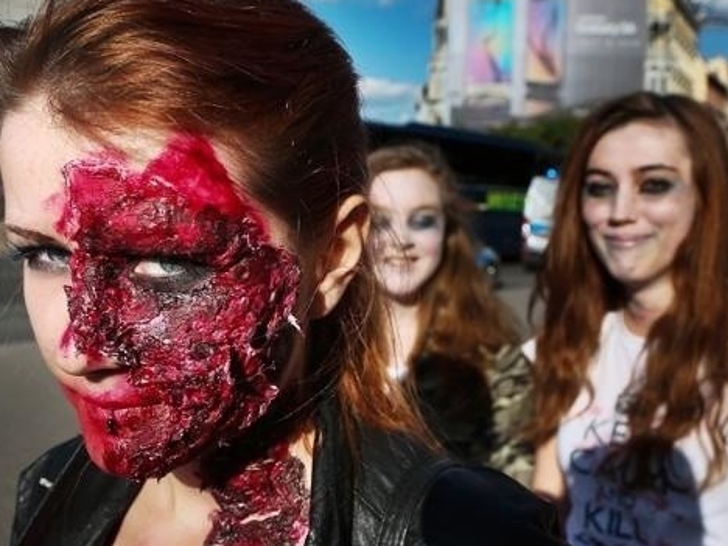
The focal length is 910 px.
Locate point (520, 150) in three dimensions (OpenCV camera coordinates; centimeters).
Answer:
(423, -333, 2517)

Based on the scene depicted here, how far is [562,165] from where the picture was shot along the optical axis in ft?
8.21

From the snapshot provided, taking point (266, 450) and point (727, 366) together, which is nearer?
point (266, 450)

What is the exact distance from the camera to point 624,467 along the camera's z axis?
2056mm

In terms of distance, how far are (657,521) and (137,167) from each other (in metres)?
1.45

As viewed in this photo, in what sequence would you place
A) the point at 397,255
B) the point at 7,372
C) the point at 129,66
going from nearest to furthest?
the point at 129,66 → the point at 397,255 → the point at 7,372

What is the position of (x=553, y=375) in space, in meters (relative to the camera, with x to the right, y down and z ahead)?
(0.47, 0.26, 2.31)

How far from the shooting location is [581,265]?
240cm

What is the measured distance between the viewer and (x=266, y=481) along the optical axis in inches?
48.1

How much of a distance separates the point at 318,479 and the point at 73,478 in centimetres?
53

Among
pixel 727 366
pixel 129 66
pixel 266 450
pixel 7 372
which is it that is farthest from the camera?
pixel 7 372

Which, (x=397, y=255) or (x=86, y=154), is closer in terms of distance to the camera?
(x=86, y=154)

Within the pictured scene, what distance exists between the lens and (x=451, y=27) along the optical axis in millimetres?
49660

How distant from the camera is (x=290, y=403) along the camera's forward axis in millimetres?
1233

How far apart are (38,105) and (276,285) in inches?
14.3

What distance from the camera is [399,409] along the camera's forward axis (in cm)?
134

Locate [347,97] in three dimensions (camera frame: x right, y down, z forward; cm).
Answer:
(-2, -24, 123)

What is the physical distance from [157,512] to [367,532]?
0.41 metres

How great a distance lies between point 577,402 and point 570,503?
0.80 feet

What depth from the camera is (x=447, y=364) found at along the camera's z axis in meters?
2.97

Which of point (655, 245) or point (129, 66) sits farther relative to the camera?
point (655, 245)

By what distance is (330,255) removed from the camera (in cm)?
123

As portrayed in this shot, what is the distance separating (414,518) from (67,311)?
49cm
